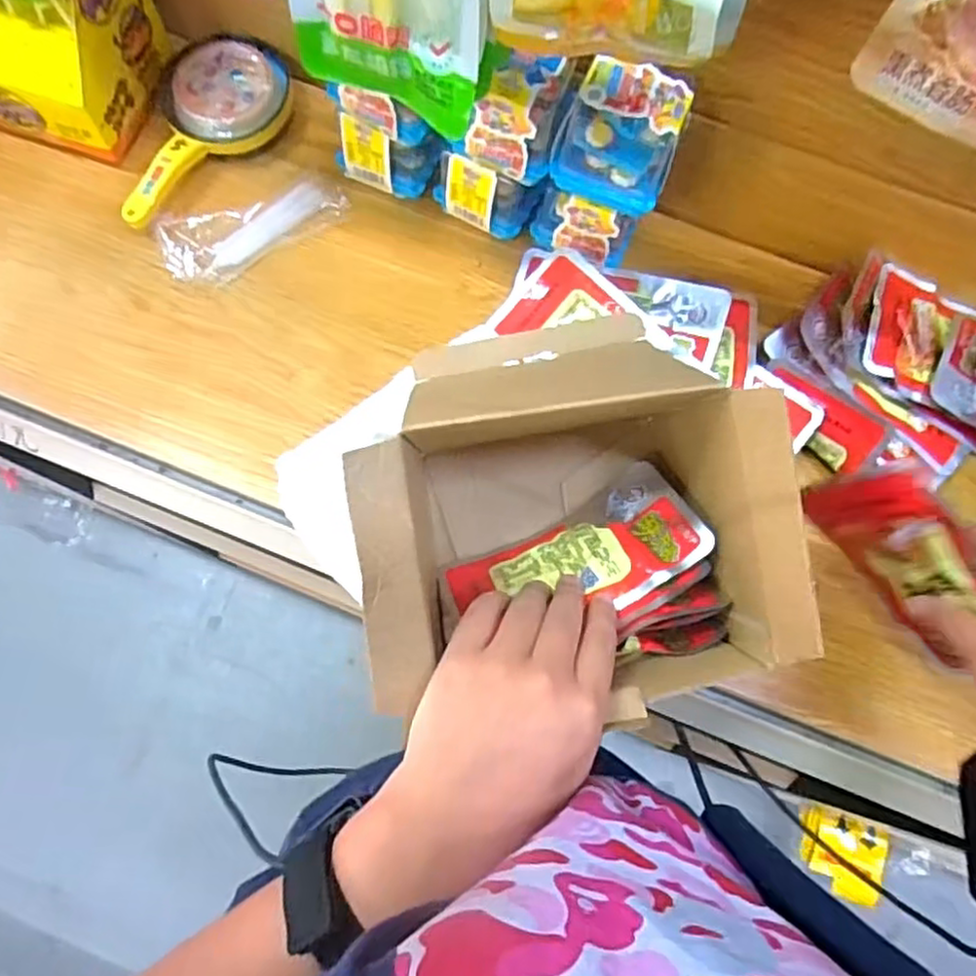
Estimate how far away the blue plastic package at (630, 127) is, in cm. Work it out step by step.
Edges: (649, 64), (597, 203)
Actual size ~ 8.9 cm
Size in the image = sqrt((649 - 597)**2 + (203 - 64)**2) = 148 px
Focal length ~ 700 px
Distance from the camera = focal length * actual size / size in the image = 700 * 8.9 / 148 = 42.1 cm
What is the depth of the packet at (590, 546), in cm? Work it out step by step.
Edges: (445, 639), (687, 504)
Actual size ~ 16.0 cm
Size in the image = sqrt((687 - 445)**2 + (639 - 504)**2) = 277 px
Distance from the camera = focal length * actual size / size in the image = 700 * 16.0 / 277 = 40.4 cm
